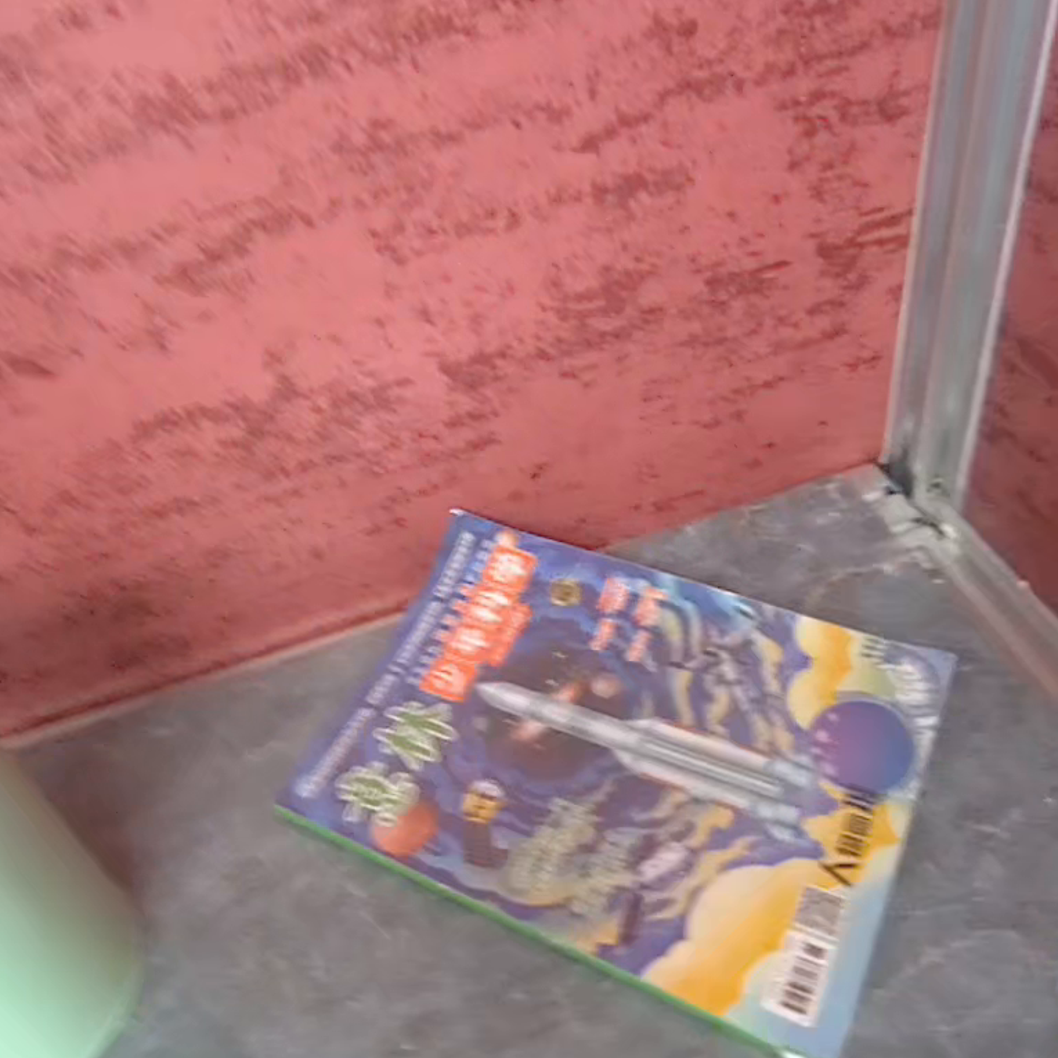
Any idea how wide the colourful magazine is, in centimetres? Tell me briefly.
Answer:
The true width of the colourful magazine is 25.2 centimetres.
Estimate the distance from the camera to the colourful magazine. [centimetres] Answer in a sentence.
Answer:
The camera is separated from the colourful magazine by 41.4 centimetres.
